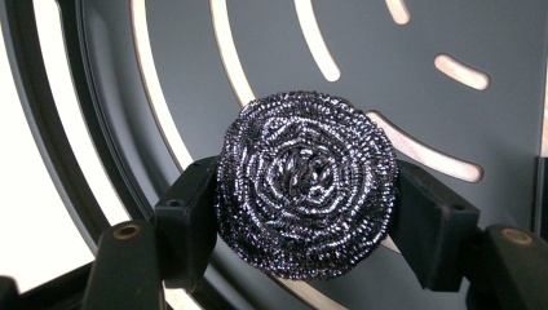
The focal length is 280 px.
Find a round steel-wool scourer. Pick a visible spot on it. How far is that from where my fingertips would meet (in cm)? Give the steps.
Where the fingertips would meet: at (295, 176), depth ≈ 11.2 cm
Round steel-wool scourer: at (306, 173), depth ≈ 7.0 cm
Ahead = object depth − fingertip depth = 7.0 − 11.2 = -4.2 cm
Right of the fingertips ≈ -0.1 cm
Down from the fingertips ≈ -0.4 cm
Straight-line distance = √(ahead² + right² + down²) = √((-4.2)² + (-0.1)² + (-0.4)²) = 4.2 cm
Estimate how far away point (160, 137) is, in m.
0.134
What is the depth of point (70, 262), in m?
0.139
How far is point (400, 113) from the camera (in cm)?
12.4
